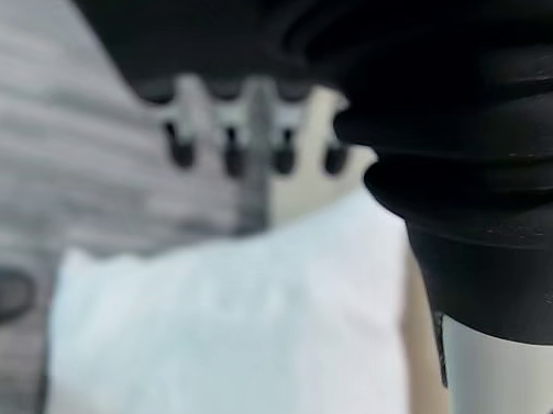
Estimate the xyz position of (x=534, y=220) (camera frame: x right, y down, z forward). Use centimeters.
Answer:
(5.2, 0.3, 7.0)

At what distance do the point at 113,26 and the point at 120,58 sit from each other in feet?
0.035

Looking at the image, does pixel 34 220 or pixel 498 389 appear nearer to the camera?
pixel 498 389

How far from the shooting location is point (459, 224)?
74 millimetres

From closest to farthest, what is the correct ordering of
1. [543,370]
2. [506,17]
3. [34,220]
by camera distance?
[506,17], [543,370], [34,220]

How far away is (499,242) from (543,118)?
0.026 m

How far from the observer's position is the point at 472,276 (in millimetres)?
87

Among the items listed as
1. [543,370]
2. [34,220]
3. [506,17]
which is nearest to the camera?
[506,17]

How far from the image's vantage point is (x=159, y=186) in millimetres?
766

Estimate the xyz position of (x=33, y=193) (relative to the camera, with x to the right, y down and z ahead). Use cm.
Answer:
(-43.9, -2.3, 62.1)

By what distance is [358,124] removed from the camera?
0.077 meters

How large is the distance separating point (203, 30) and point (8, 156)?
0.709m

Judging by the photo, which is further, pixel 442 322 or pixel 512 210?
pixel 442 322

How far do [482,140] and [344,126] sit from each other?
0.027 m

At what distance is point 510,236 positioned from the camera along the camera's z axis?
0.072m

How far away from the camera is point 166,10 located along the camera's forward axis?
0.077 metres

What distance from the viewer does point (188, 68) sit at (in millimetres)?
110

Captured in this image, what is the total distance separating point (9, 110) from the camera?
0.666m

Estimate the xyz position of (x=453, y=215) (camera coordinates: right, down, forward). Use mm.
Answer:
(38, 2, 74)

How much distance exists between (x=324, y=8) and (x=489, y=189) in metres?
0.048

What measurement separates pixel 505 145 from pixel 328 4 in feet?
0.135

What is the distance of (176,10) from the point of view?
0.251ft

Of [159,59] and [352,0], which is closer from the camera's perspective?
[352,0]
